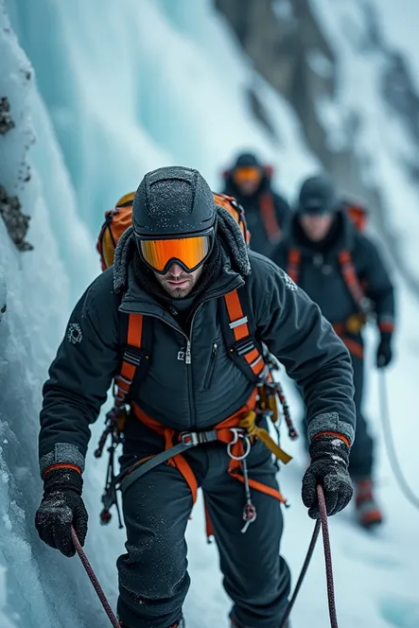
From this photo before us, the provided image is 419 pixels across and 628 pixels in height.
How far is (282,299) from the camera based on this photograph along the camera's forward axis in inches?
81.2

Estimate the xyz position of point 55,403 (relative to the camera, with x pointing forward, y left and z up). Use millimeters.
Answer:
(1996, 474, -275)

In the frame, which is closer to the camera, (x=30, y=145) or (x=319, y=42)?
(x=30, y=145)

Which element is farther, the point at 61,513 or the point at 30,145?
the point at 30,145

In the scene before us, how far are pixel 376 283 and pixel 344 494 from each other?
2.55m

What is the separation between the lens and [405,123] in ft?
68.6

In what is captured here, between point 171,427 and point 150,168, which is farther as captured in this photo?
point 150,168

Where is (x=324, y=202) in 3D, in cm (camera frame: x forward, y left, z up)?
(413, -73, 70)

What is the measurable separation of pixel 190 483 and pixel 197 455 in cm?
10

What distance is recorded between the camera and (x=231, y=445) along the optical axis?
222cm

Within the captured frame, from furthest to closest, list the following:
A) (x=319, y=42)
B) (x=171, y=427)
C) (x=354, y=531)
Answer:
(x=319, y=42) → (x=354, y=531) → (x=171, y=427)

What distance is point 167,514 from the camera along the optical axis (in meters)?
2.00

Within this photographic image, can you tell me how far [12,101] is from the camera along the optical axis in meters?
2.61

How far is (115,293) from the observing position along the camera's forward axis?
1995 mm

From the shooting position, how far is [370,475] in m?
4.34

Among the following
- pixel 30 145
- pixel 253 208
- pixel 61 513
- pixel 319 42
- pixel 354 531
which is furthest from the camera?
pixel 319 42

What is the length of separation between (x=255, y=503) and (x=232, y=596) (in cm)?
42

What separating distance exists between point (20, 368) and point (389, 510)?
11.1 ft

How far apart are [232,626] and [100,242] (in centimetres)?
153

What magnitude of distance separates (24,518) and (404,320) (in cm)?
1160

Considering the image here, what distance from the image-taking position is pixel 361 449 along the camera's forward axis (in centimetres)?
429

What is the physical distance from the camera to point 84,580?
7.36 feet

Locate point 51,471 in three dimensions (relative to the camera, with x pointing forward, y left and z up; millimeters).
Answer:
(1888, 460, -459)
